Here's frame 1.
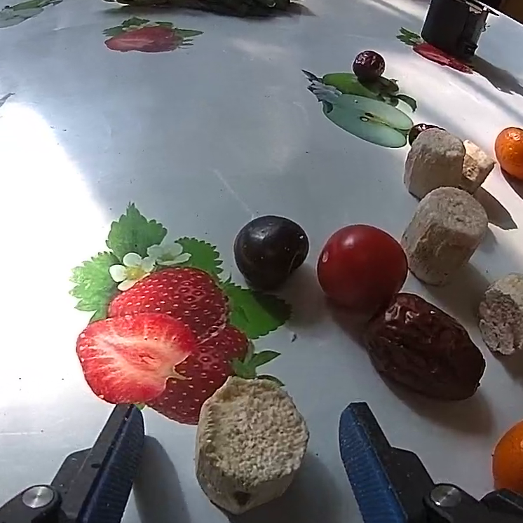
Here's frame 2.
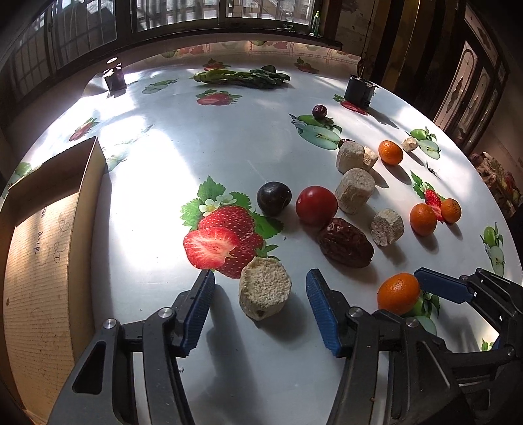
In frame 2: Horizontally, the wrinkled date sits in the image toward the right.
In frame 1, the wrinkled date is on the right.
